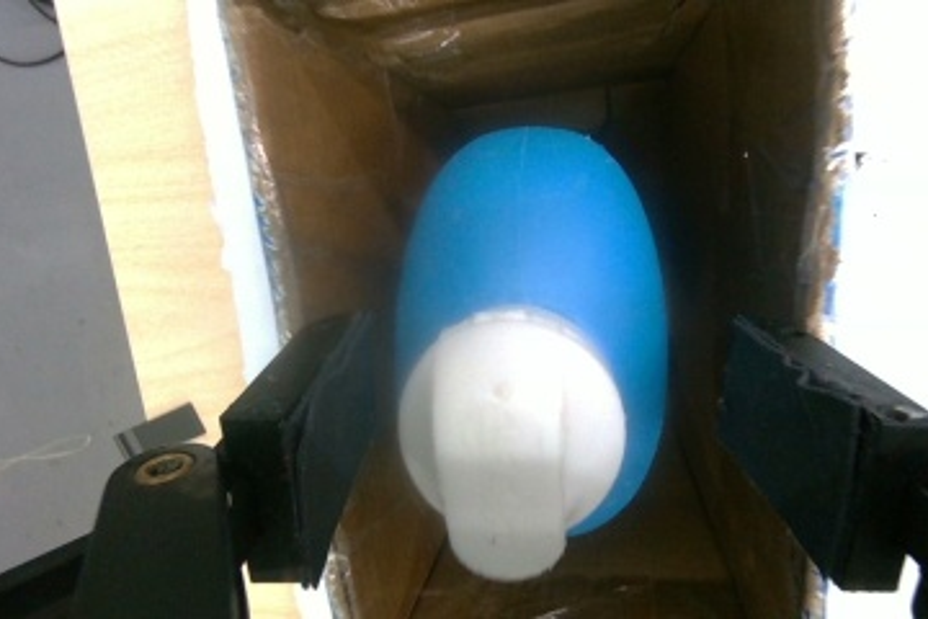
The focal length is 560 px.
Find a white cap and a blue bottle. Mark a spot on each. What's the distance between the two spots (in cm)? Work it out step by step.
White cap: pixel (511, 437), depth ≈ 7.0 cm
Blue bottle: pixel (537, 243), depth ≈ 7.7 cm
Offset in the image plane ≈ 2.5 cm
Depth offset = 7.7 - 7.0 = 0.7 cm
Total distance = √(offset in the image plane² + depth offset²) = √(2.5² + 0.7²) = 2.6 cm
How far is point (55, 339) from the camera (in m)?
1.075
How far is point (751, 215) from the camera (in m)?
0.124
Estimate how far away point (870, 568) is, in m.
0.070
